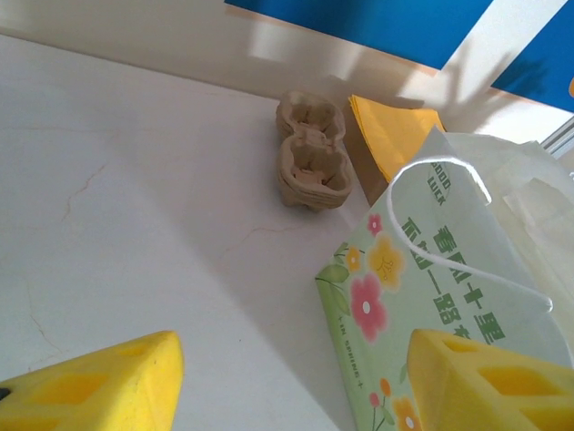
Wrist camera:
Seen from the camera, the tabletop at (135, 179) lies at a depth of 0.46 m.
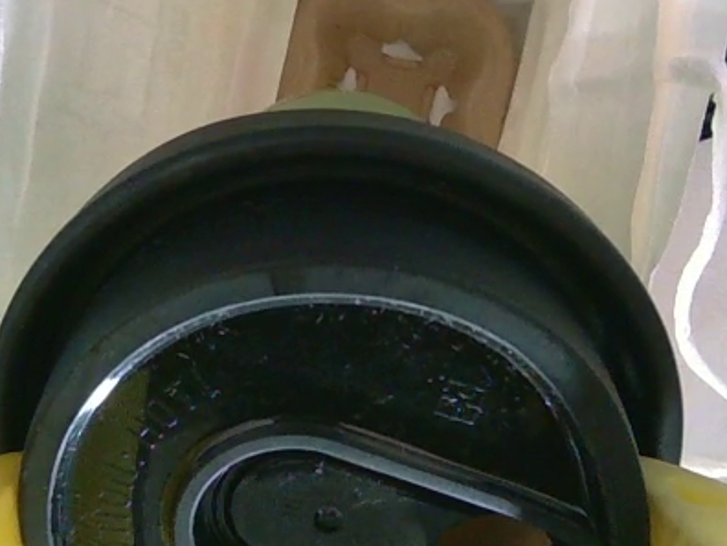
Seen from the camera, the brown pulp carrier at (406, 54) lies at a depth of 0.34 m.
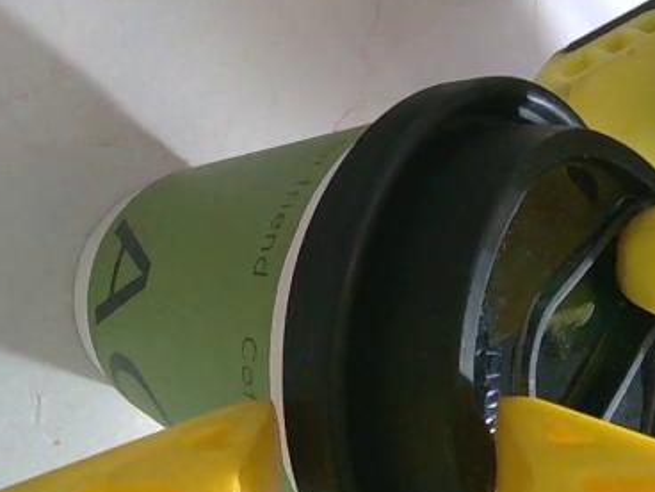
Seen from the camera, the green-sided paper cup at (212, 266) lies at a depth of 0.12 m.
